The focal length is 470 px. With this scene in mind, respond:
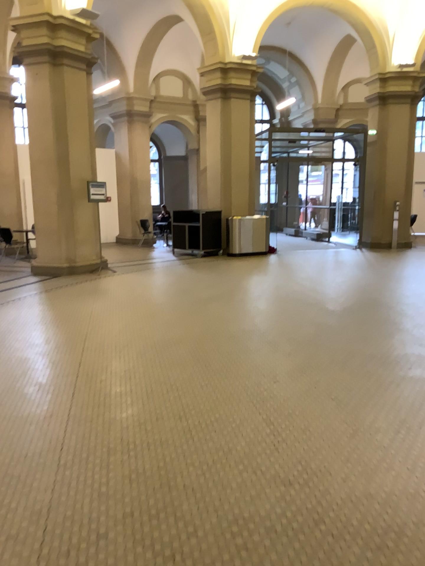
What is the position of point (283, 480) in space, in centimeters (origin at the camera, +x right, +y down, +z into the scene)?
(37, 106, 249)

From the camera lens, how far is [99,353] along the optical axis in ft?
14.7

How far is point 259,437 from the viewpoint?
9.59 feet

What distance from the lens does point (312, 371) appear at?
4004 millimetres

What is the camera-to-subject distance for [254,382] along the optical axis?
3783 millimetres

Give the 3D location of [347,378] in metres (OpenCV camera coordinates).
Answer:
(1.10, 0.80, 3.85)

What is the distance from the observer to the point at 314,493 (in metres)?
2.38

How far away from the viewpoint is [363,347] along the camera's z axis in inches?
181

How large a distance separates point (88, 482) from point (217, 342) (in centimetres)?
245

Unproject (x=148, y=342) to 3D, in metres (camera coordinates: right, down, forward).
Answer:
(-0.67, 0.63, 4.79)

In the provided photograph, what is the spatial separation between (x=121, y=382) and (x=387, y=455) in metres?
2.08

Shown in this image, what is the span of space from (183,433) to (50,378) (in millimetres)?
1491

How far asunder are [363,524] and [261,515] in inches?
18.3

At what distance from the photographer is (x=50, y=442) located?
2.90 m

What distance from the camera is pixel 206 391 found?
11.9 feet

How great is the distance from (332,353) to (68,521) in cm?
290

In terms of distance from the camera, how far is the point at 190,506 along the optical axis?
2.28m
